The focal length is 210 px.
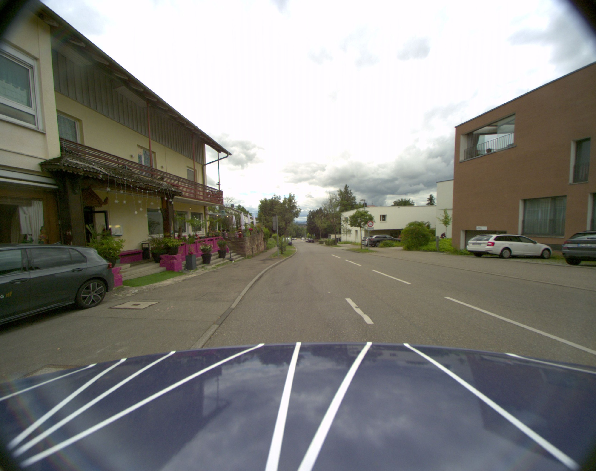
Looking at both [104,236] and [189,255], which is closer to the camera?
[104,236]

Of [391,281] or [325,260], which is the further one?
[325,260]

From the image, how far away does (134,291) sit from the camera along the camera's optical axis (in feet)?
22.6

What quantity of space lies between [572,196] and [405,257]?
9976 mm

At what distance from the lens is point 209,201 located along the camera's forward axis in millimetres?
14994

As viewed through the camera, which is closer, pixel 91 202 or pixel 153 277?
pixel 91 202

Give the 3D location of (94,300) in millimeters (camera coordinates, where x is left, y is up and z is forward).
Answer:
(4671, -1425, 4780)

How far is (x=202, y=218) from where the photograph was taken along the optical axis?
15887 millimetres

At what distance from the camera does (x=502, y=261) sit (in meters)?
12.1

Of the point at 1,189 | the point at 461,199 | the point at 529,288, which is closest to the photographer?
the point at 1,189

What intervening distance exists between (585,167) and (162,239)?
24021 mm

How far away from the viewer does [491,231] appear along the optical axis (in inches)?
666

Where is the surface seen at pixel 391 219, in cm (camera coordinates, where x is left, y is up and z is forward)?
(-1865, 364, 4234)

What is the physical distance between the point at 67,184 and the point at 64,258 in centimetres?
280

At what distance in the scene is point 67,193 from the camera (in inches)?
229

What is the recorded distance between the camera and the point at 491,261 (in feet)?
45.0

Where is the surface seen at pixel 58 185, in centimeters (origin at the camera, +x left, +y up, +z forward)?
(657, 143, 572)

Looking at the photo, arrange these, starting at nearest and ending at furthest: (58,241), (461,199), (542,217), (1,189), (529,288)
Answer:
(1,189) < (58,241) < (529,288) < (542,217) < (461,199)

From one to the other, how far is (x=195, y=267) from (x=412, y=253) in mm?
18695

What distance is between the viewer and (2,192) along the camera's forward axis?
16.0 ft

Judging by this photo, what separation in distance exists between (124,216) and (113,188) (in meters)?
2.90

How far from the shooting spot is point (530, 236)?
14937 millimetres

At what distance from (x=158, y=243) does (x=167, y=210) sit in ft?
5.18
